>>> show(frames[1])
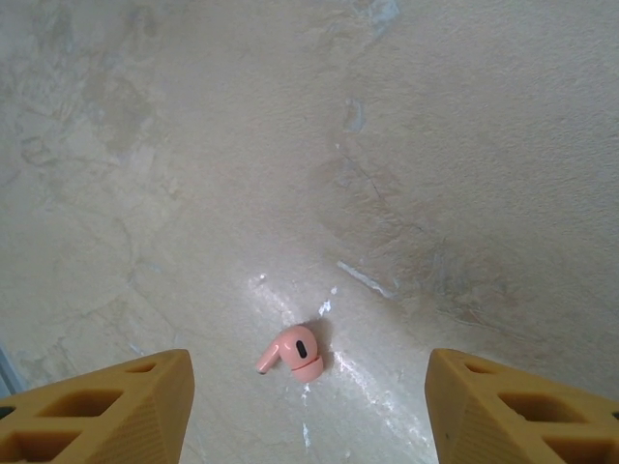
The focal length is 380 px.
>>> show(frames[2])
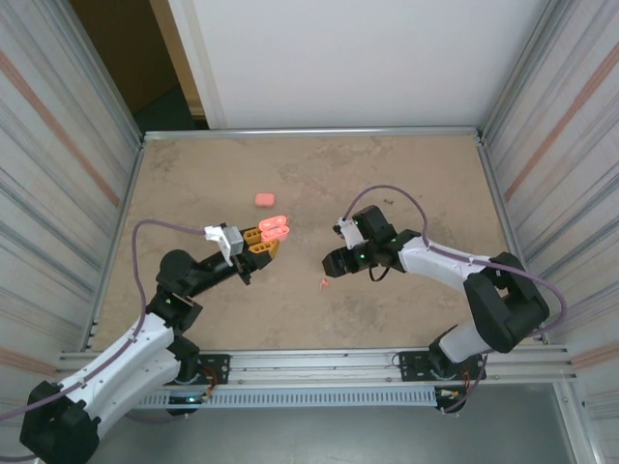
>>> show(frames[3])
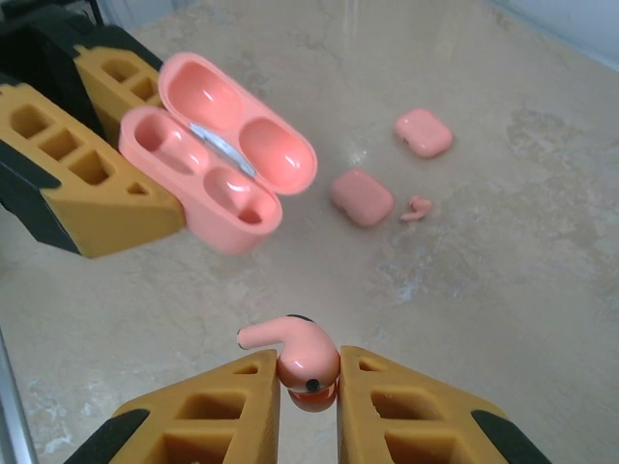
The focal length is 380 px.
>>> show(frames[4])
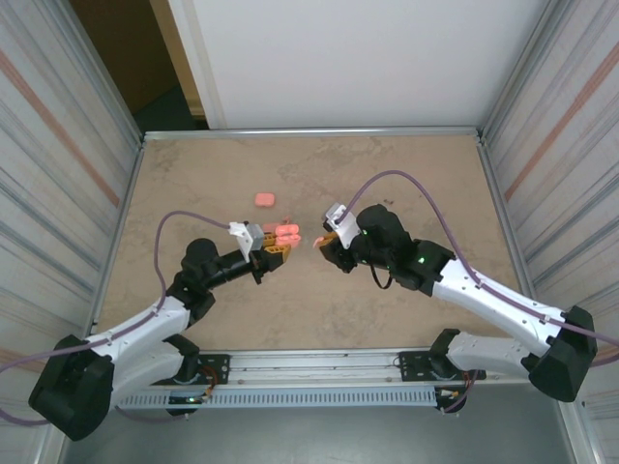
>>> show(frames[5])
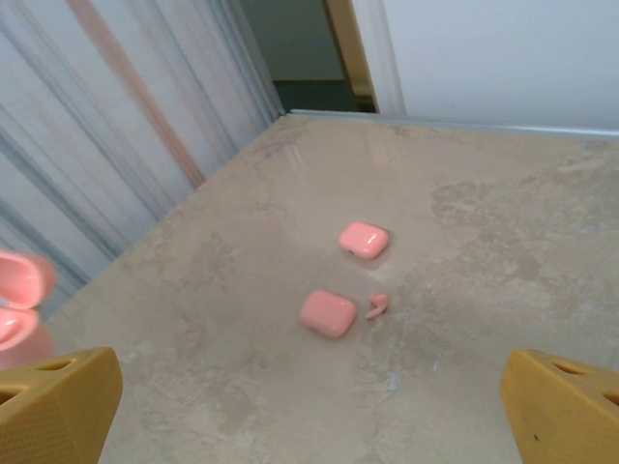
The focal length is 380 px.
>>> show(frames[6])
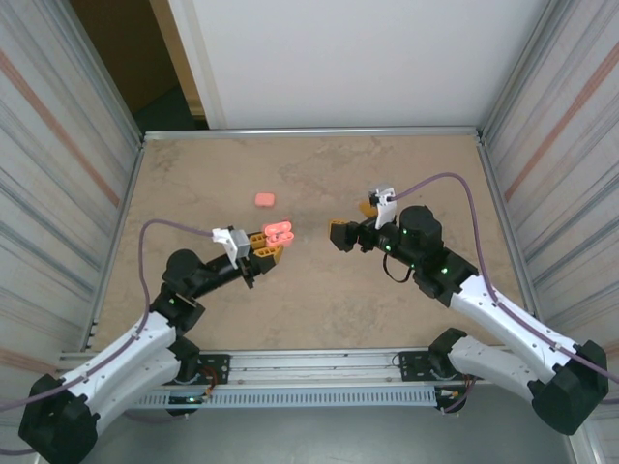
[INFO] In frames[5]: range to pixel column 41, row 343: 0.151 meters.
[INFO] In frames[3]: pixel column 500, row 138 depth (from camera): 0.418 meters.
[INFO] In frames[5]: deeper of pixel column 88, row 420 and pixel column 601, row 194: Pixel column 601, row 194.
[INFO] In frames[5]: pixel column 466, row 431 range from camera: 0.300 meters.
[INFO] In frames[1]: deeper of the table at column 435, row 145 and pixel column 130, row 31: Pixel column 130, row 31.
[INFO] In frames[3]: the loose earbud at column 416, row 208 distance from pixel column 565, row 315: 0.152 meters.
